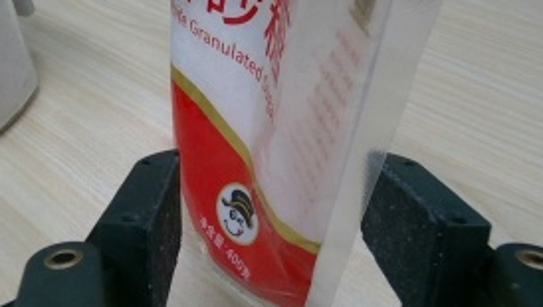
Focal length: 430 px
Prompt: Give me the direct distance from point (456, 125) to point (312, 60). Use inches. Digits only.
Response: 7.8

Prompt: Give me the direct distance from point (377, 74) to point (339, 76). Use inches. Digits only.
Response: 0.3

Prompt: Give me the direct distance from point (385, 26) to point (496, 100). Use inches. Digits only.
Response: 9.6

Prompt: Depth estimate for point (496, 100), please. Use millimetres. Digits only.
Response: 284

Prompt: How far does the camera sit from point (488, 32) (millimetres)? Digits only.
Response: 349

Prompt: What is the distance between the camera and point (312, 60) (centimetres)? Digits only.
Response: 9.0

